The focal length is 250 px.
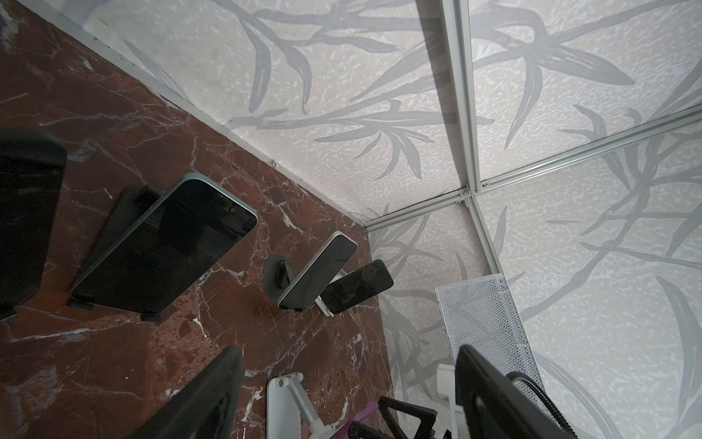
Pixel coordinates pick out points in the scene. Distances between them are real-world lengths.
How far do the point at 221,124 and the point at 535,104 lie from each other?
644 millimetres

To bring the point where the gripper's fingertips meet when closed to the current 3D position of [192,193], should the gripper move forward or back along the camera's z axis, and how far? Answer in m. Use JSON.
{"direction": "forward", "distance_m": 0.095}

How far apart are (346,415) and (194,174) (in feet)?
1.701

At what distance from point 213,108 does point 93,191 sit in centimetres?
23.0

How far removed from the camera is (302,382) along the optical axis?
16.45 inches

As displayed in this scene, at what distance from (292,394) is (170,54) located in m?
0.478

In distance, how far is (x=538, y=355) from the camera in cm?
63.7

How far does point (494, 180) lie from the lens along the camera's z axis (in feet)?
2.534

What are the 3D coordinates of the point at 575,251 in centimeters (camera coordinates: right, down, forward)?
(60.2, 8.3, 65.6)

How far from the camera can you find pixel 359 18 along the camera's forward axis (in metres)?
0.337

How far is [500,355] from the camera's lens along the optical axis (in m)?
0.647

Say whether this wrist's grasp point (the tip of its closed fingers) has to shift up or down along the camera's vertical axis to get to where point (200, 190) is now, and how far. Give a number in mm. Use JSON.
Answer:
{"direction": "up", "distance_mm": 71}

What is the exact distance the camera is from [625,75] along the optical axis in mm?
490

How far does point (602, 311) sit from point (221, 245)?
849 mm

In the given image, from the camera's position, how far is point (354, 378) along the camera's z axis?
55.6cm

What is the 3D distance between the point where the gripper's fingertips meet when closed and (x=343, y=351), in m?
0.510

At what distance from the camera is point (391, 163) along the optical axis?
0.644m

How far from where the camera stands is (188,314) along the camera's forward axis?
0.956 ft

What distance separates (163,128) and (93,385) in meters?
0.274

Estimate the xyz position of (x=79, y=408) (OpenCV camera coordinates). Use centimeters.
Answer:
(-22.0, 14.4, 20.0)

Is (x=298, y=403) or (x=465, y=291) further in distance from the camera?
(x=465, y=291)

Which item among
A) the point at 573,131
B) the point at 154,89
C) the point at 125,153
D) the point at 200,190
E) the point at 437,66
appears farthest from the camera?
the point at 573,131

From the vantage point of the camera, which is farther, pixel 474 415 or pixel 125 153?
pixel 125 153

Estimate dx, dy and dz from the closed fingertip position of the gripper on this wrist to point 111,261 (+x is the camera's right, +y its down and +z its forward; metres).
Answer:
(-0.187, -0.020, 0.099)

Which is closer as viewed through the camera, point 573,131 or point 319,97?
point 319,97

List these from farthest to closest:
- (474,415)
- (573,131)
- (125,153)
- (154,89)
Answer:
(573,131) → (154,89) → (125,153) → (474,415)

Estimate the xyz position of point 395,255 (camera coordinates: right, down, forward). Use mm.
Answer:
(164, 123, 889)
